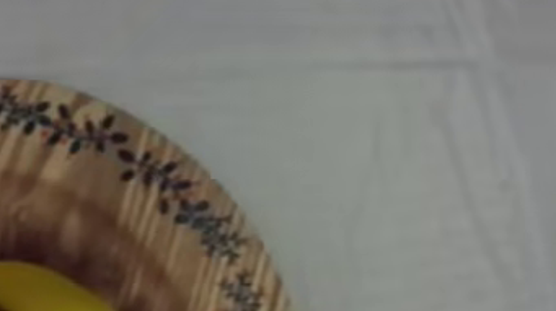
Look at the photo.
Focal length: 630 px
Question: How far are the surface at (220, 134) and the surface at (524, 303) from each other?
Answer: About 21.9 centimetres

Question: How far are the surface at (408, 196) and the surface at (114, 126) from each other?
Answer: About 17.4 centimetres

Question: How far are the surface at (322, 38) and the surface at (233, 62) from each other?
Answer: About 6.1 centimetres

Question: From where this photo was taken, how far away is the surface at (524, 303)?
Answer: About 37.4 centimetres

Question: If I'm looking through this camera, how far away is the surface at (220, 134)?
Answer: About 35.0 centimetres

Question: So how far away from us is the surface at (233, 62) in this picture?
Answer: About 36.8 centimetres

